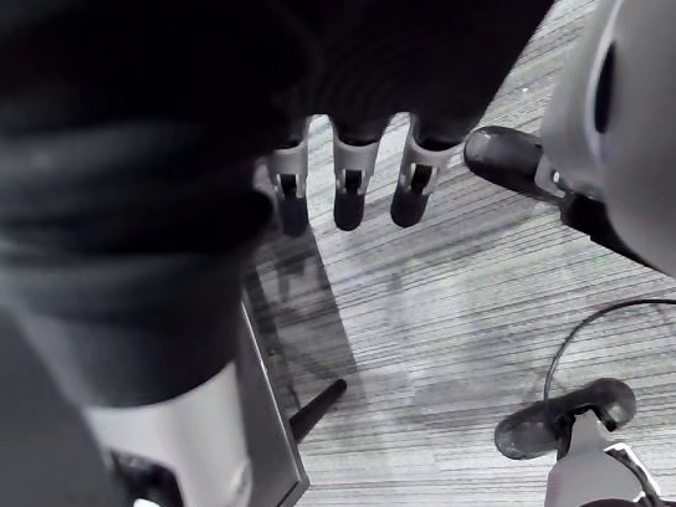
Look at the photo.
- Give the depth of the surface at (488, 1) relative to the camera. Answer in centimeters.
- 4.3cm from the camera.
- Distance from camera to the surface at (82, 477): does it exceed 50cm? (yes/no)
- No.
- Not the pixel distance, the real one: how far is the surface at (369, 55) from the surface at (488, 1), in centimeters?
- Best guess: 1.4cm.
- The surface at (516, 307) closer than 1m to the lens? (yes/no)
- Yes.
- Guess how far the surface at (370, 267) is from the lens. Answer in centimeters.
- The camera is 64.7cm from the surface at (370, 267).
